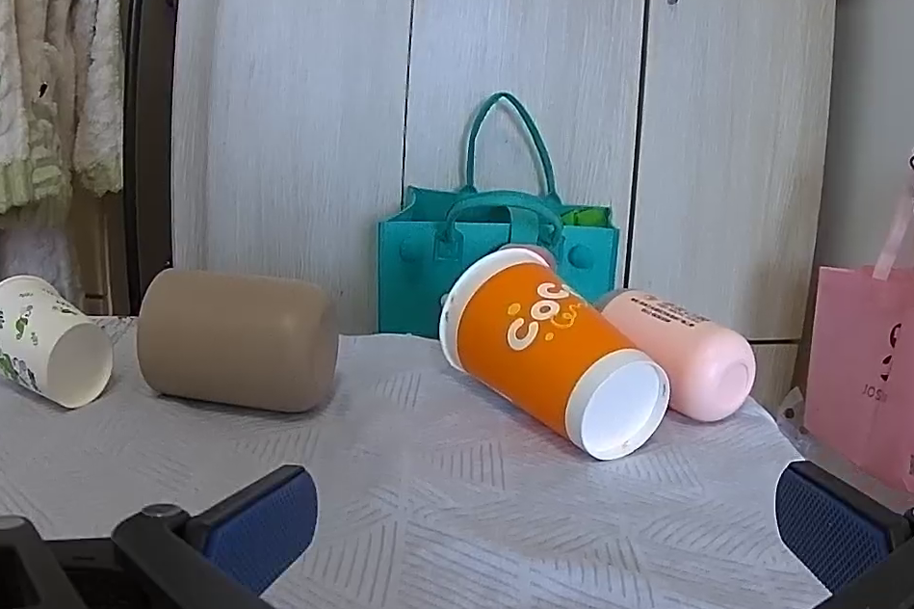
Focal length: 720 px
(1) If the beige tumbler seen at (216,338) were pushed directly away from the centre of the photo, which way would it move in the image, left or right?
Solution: left
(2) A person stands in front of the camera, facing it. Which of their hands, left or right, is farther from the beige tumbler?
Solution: left
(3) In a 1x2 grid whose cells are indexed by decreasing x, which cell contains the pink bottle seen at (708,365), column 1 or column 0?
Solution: column 0
